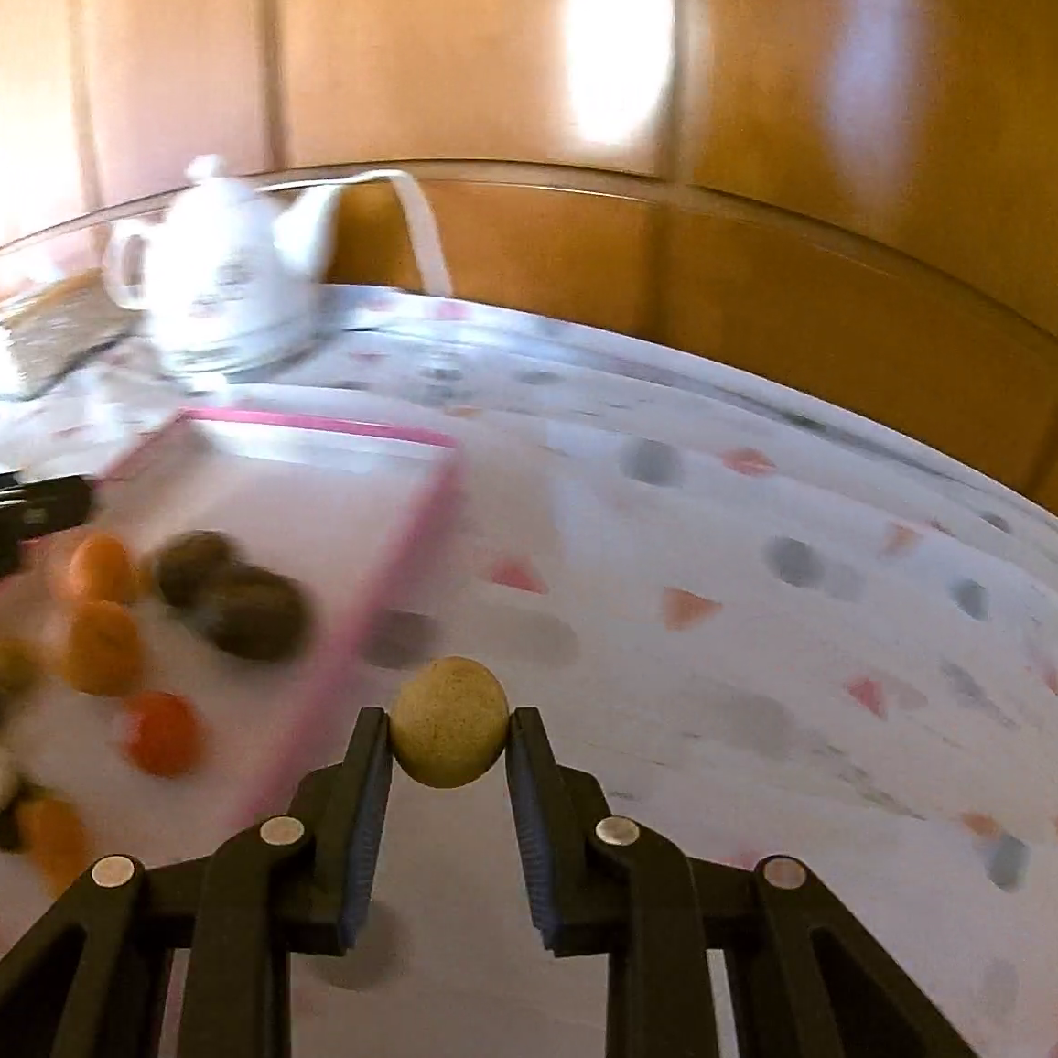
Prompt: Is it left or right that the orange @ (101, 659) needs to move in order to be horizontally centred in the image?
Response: Right

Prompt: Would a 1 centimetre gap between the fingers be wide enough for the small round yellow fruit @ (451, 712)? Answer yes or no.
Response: No

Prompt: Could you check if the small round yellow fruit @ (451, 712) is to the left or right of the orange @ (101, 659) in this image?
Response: Right

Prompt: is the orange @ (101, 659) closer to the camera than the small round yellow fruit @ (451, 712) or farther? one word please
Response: Farther

